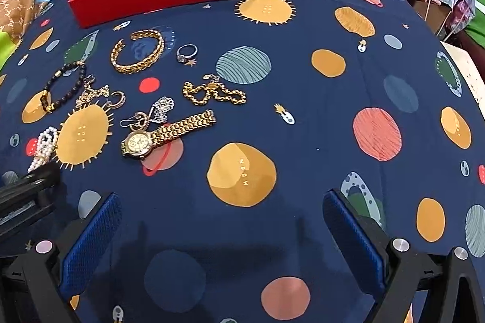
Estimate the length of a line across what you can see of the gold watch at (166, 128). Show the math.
Real span: about 6.8 cm
Edge pixels: (121, 150), (199, 113)
Span in pixels = sqrt((199 - 121)^2 + (150 - 113)^2) = 86 px
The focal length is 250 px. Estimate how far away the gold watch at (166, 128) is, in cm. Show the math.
Depth = focal length * real span / span in pixels = 250 * 6.8 / 86 = 19.8 cm
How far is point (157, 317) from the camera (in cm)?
12.1
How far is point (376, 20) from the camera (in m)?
0.251
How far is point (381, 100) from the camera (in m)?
0.189
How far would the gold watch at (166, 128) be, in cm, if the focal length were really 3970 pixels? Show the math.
Depth = focal length * real span / span in pixels = 3970 * 6.8 / 86 = 313.9 cm
